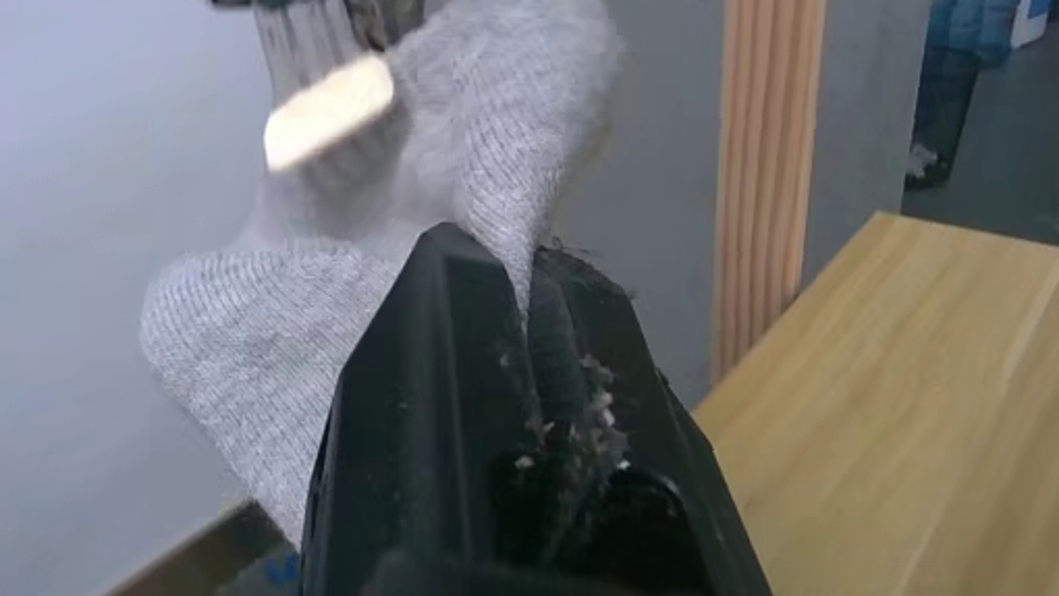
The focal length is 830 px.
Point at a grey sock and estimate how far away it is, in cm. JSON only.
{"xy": [254, 327], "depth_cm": 11.2}
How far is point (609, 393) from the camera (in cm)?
6.6
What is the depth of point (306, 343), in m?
0.109
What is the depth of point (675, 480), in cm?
6.0
